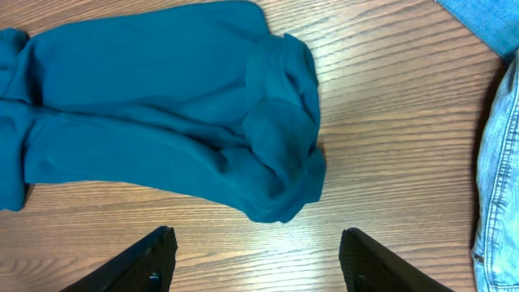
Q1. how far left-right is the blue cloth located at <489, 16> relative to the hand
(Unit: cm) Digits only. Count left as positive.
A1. -22.8

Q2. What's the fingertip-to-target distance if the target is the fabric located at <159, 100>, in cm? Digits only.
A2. 30.4

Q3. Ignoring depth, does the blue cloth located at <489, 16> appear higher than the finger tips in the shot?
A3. yes

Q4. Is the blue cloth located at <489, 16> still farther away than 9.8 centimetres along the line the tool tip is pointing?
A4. yes

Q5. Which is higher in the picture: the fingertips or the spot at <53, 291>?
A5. the fingertips

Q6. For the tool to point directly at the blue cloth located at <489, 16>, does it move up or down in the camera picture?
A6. up

